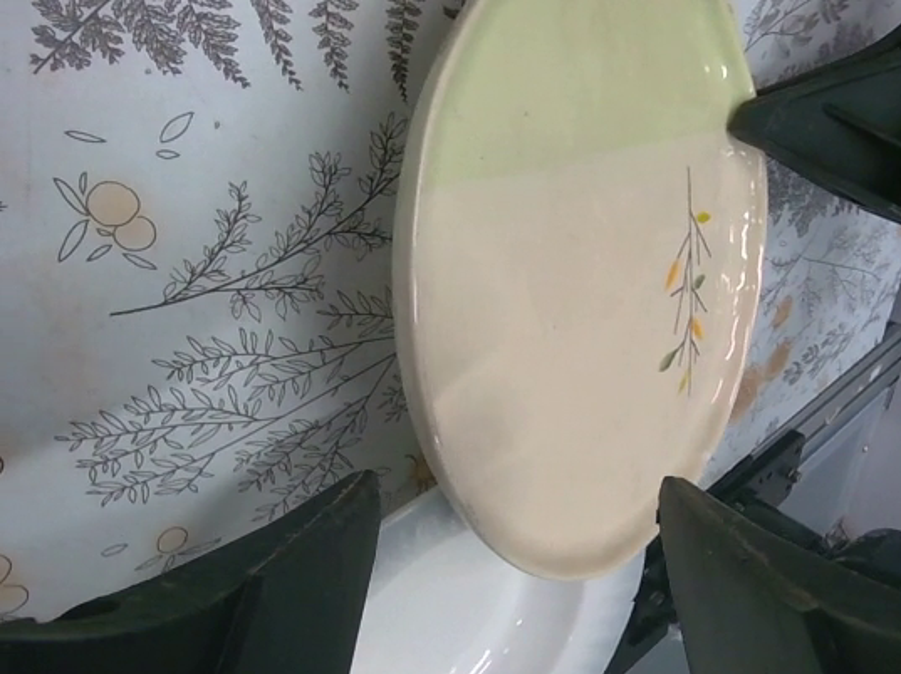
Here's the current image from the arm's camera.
1. Looking at the gripper, is the beige bird-and-branch plate located at (579, 218) off to its left or its right? Answer in a sentence.
In the photo, the beige bird-and-branch plate located at (579, 218) is found to the right of the gripper.
2. Tell me whether the jaws would still fall short of the beige bird-and-branch plate located at (579, 218) once pushed 5 cm along their axis. Write 1 for yes and 0 for no.
1
